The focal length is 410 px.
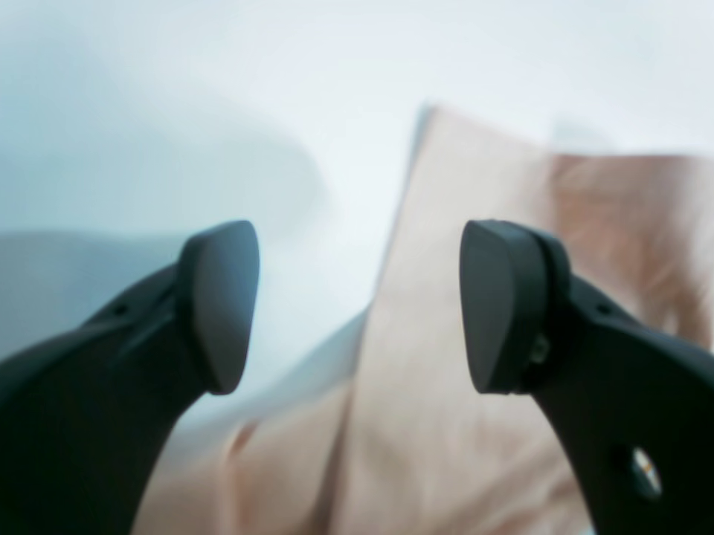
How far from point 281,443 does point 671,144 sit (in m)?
0.218

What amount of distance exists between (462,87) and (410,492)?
0.168 meters

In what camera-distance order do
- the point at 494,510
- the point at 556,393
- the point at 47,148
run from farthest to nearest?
the point at 494,510 > the point at 47,148 > the point at 556,393

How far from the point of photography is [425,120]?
0.155 m

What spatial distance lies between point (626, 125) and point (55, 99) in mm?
220

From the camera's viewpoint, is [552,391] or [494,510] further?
[494,510]

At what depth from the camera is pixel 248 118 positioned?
14.1 centimetres

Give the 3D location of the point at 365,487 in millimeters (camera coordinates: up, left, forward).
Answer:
(-92, -4, 166)

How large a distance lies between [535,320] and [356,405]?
0.341 ft

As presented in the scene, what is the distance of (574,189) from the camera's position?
17.0 cm

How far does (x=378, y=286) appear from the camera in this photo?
15.9 cm

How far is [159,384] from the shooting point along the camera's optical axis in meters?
0.078

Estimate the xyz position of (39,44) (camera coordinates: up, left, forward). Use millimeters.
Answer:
(68, 97, 126)

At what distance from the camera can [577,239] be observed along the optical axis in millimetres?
172

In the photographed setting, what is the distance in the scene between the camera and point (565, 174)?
169 mm

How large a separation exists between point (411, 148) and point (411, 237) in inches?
1.33

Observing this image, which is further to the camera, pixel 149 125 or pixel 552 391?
pixel 149 125

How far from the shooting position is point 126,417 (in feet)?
0.235

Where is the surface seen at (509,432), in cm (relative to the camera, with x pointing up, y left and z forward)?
(-7.3, -6.8, 17.6)

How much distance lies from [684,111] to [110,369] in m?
0.241

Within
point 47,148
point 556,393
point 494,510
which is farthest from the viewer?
point 494,510

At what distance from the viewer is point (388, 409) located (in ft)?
0.541
